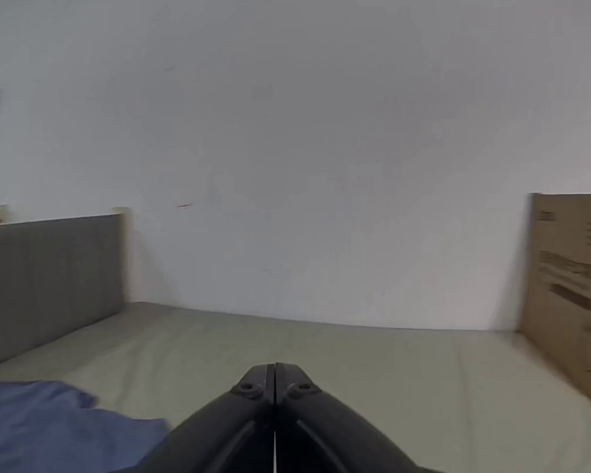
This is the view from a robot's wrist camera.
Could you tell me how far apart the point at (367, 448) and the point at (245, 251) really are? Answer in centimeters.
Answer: 111.6
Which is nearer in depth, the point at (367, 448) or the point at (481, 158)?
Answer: point at (367, 448)
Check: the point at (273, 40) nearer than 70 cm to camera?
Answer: No
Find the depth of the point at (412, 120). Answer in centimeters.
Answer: 102.6
